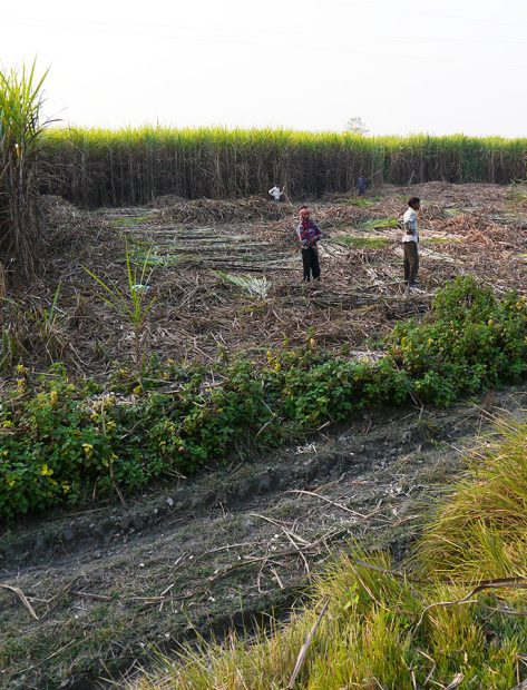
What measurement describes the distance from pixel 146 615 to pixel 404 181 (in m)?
25.1

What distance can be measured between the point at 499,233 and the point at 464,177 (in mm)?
16333

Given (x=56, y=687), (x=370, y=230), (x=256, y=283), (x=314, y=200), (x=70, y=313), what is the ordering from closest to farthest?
1. (x=56, y=687)
2. (x=70, y=313)
3. (x=256, y=283)
4. (x=370, y=230)
5. (x=314, y=200)

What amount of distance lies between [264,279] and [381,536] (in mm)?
5488

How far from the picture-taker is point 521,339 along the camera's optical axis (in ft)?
20.6

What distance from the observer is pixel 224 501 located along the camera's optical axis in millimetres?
4191

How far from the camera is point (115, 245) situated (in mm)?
9945

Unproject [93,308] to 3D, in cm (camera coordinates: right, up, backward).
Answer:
(-198, 42, -739)

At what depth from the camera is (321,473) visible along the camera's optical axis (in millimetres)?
4500

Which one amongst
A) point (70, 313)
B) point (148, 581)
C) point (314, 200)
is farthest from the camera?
point (314, 200)

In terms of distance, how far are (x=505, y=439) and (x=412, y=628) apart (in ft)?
7.07

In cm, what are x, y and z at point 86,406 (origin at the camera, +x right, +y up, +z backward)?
(-130, -45, -464)

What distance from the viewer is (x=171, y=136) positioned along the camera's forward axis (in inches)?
746

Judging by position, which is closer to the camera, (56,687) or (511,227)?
(56,687)

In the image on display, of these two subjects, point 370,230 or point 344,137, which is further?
point 344,137

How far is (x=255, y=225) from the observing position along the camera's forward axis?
13750 millimetres

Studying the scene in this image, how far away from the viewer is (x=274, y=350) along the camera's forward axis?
6207mm

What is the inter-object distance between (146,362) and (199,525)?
223cm

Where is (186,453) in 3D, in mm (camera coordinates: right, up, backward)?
(-538, -760, -4441)

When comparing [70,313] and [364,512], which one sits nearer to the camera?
[364,512]

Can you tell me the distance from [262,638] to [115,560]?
1.05m

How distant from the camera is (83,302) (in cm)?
713

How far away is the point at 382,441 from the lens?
4.91 meters
